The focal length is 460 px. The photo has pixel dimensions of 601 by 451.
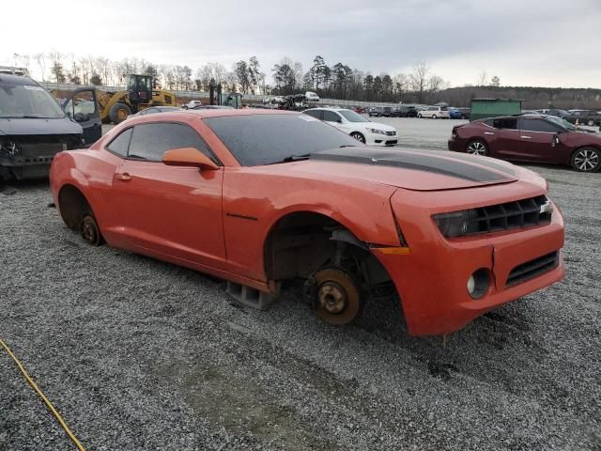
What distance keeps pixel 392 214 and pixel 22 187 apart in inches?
318

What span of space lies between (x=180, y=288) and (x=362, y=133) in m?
12.3

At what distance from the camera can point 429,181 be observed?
2.47 m

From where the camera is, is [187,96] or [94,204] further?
[187,96]

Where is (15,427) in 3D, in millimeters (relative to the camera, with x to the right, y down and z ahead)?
(-1307, 928, 2092)

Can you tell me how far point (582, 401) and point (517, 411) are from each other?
0.36 metres

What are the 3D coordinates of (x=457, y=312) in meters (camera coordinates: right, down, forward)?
(0.78, 0.43, 2.26)

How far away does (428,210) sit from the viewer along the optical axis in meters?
2.23

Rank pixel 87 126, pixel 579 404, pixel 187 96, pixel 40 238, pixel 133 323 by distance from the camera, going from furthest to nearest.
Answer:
pixel 187 96
pixel 87 126
pixel 40 238
pixel 133 323
pixel 579 404

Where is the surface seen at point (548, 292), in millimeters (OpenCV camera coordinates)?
(1958, 529, 3596)

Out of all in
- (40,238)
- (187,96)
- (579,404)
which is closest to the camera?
(579,404)

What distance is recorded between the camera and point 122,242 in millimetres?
4043

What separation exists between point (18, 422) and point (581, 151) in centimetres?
1245

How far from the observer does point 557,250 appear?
109 inches

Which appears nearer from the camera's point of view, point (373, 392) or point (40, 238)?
point (373, 392)

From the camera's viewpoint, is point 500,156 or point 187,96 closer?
point 500,156

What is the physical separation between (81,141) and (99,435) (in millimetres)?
7604

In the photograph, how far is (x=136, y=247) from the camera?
3904mm

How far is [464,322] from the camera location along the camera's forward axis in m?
2.32

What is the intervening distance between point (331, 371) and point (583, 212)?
5.77 metres

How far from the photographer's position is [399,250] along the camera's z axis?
2283 mm

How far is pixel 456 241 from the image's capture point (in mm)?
2254

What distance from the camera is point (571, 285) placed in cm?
378
